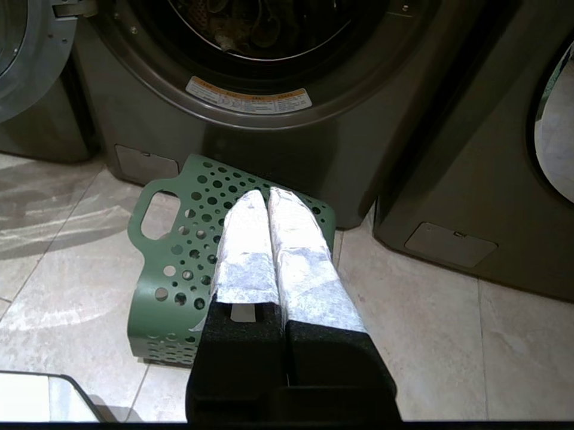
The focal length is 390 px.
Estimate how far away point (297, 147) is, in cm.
80.0
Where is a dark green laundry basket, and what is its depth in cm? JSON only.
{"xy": [170, 299], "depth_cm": 60.2}
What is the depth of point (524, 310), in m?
0.899
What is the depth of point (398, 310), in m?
0.888
